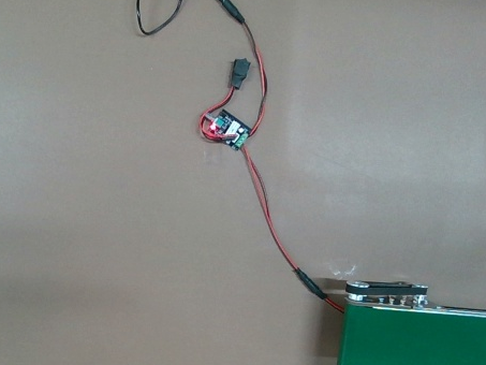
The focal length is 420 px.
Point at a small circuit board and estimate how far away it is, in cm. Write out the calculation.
Position in the image: (227, 127)
Edges: (214, 119), (245, 140)
Size in pixels = √((245 − 214)² + (140 − 119)²) = 37 px
Real size ≈ 5.0 cm
Distance = focal length × real size ÷ size in pixels = 420 × 5.0 ÷ 37 = 56.8 cm
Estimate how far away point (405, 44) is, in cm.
55.9
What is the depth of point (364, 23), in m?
0.55
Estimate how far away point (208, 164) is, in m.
0.57
